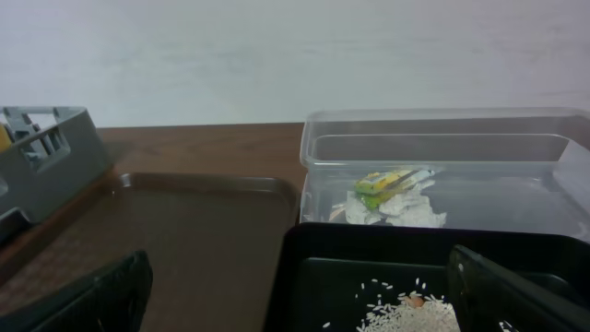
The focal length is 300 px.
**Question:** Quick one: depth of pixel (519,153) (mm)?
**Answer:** 380 mm.

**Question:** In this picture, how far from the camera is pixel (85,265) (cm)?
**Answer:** 31.9 cm.

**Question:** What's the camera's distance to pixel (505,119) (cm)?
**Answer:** 36.2 cm.

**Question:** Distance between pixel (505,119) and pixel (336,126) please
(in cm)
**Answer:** 20.5 cm.

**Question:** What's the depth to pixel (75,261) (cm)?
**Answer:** 32.4 cm.

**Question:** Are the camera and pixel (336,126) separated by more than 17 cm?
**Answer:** Yes.

